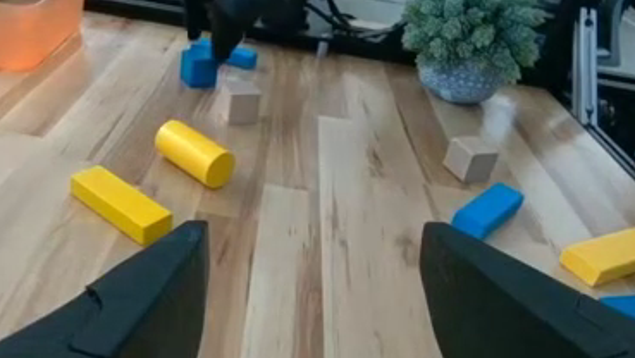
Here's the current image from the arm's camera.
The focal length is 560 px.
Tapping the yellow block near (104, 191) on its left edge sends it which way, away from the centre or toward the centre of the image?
toward the centre
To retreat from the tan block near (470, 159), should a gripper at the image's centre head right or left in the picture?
left
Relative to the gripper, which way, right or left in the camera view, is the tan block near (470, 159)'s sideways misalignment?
right
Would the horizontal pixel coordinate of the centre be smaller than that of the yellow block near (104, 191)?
no
